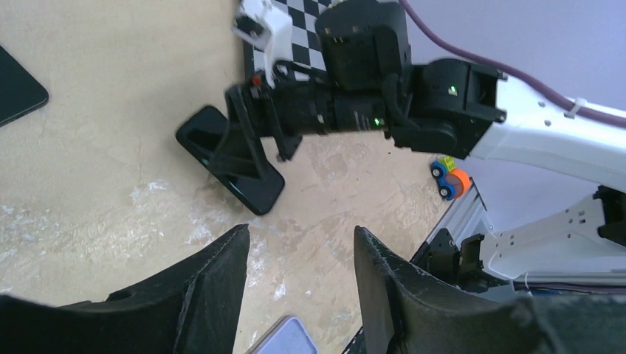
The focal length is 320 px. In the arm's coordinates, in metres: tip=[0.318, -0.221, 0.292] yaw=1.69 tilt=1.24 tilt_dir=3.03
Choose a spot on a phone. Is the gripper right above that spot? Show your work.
Phone: pixel (24, 96)
Going straight down, the gripper lands at: (171, 264)
Offset right in the picture ≈ -0.164 m
Offset up in the picture ≈ 0.155 m
Picture right, in the arm's axes = (cos(yaw), sin(yaw)) = (cos(1.69), sin(1.69)) = (-0.119, 0.993)
Picture up, in the arm's axes = (-sin(yaw), cos(yaw)) = (-0.993, -0.119)
Move = offset right × picture right + offset up × picture up = -0.164 × (-0.119, 0.993) + 0.155 × (-0.993, -0.119) = (-0.134, -0.181) m
New position = tip + move = (0.318, -0.221) + (-0.134, -0.181) = (0.184, -0.402) m
Distance to move = √((-0.134)² + (-0.181)²) = 0.225 m
Lined up (within 0.02 m)? 0.225 ≥ 0.02, so no
